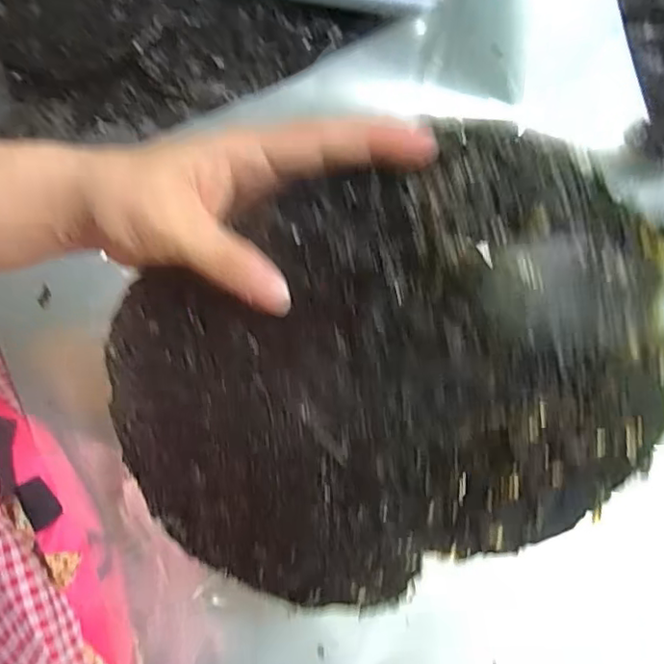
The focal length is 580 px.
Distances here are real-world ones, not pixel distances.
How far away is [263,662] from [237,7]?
57.5cm

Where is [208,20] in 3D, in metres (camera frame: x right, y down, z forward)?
(-0.114, -0.285, 0.560)

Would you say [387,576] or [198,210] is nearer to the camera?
[198,210]

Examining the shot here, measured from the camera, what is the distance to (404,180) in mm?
257

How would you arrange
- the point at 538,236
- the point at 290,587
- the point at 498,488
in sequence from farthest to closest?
the point at 290,587 → the point at 498,488 → the point at 538,236

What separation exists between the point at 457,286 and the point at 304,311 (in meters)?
0.070

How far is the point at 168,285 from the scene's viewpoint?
291mm

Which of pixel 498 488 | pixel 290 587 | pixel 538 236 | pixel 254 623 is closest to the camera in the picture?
pixel 538 236

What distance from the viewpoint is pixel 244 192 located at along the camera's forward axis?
0.266 metres

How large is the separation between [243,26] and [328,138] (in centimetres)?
37.9

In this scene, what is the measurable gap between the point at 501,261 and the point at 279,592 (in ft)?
0.684

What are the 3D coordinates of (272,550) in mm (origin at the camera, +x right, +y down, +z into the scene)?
(-32, 119, 304)

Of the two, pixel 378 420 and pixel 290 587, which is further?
pixel 290 587

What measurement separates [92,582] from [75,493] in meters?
0.073

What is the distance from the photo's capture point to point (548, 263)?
0.246 meters

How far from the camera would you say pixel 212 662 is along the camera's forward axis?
463mm

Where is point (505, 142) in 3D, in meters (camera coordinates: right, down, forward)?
(0.071, -0.076, 0.243)

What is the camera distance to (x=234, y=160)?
0.260m

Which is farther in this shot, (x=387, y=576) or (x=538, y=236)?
(x=387, y=576)

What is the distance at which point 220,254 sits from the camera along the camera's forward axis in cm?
25.7

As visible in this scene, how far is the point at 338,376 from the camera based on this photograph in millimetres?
270

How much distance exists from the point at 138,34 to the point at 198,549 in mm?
441

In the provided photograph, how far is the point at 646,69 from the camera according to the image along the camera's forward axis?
53.7 cm
